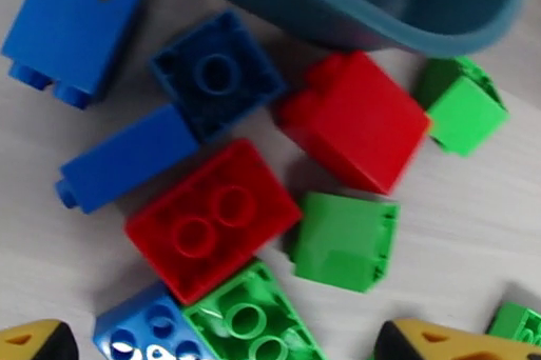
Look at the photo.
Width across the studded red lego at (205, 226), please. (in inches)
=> 1.3 inches
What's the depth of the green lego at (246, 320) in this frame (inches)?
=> 5.6 inches
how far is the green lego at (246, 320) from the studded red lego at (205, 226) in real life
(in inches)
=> 1.5 inches
